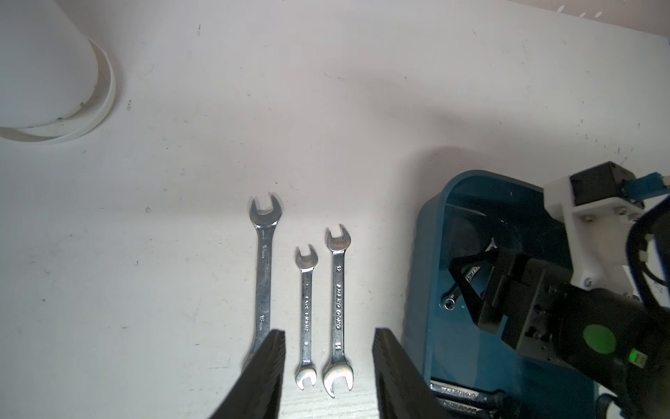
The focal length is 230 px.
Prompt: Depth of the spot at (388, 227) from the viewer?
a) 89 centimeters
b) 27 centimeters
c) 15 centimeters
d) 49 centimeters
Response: b) 27 centimeters

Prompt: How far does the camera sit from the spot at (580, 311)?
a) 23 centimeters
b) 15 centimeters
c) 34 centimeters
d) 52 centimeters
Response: b) 15 centimeters

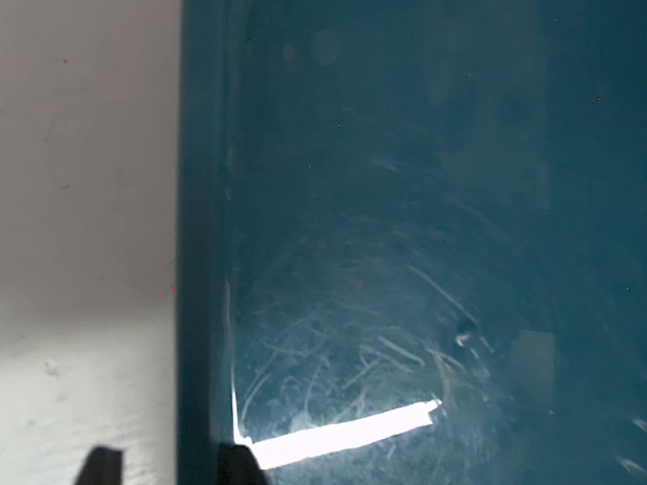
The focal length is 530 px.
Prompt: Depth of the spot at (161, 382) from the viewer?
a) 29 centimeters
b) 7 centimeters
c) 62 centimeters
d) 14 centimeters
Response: d) 14 centimeters

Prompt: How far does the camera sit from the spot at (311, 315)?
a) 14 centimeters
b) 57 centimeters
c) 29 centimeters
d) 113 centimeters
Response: a) 14 centimeters

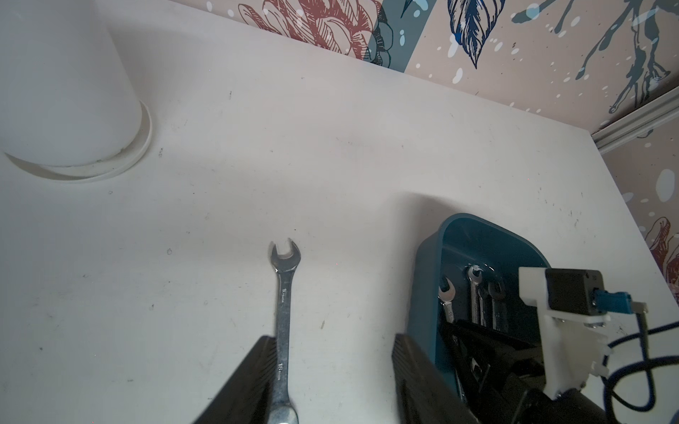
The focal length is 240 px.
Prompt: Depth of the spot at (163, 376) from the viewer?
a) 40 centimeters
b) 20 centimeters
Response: b) 20 centimeters

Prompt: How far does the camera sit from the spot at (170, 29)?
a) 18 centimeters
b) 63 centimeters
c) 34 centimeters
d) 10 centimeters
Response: c) 34 centimeters

